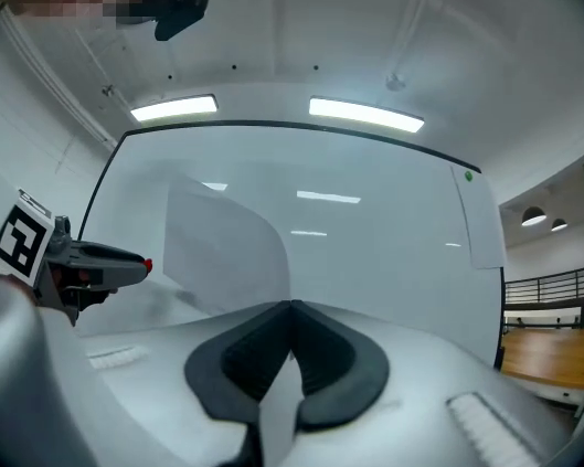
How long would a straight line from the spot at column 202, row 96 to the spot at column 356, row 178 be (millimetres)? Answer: 1862
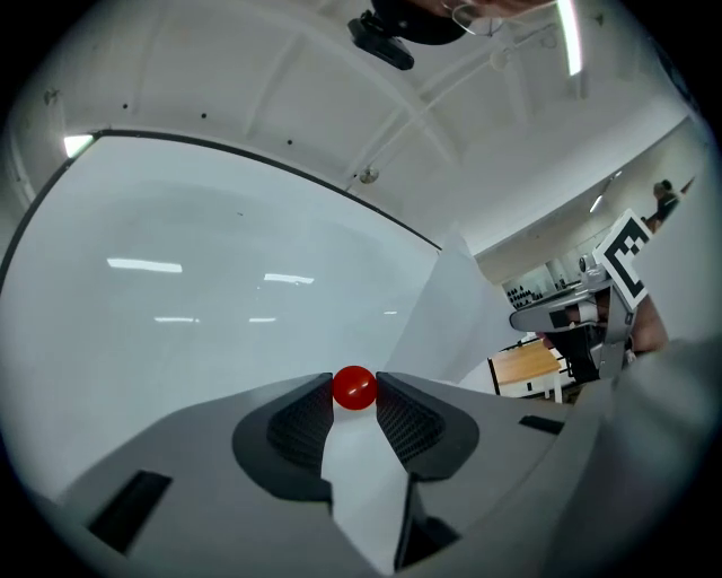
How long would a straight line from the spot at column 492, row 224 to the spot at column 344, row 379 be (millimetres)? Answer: 3045
